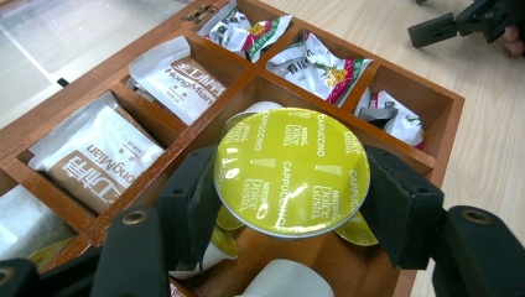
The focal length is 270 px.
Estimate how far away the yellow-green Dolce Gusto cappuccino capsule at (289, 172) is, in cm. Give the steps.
Actual size ≈ 5.1 cm
Opposite edges: (214, 172), (369, 172)
Size in pixels = 369 - 214 = 155 px
Depth = focal length × actual size / size in pixels = 270 × 5.1 / 155 = 8.9 cm
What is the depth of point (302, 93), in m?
0.17
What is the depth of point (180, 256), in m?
0.07
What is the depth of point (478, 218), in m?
0.06
